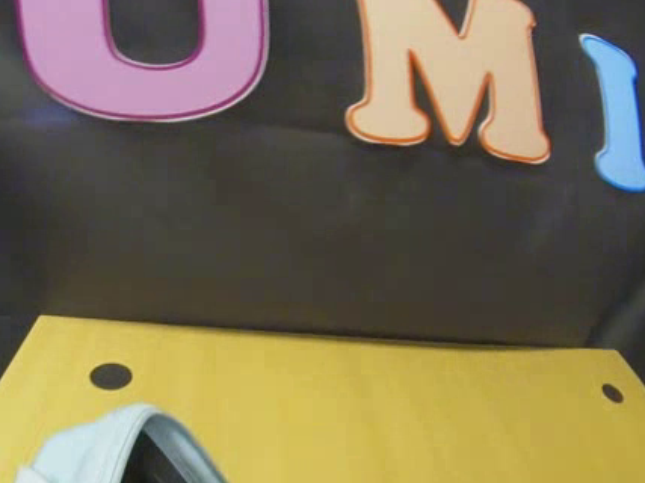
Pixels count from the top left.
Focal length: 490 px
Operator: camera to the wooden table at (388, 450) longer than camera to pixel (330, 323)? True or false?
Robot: False
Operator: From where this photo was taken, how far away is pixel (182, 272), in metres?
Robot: About 0.618 m
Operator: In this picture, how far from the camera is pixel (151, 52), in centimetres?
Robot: About 49.4 cm
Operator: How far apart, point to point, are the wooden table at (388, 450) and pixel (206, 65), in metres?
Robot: About 0.523 m
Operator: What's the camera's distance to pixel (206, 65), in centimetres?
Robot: About 51.1 cm
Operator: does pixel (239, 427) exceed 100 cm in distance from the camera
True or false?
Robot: False
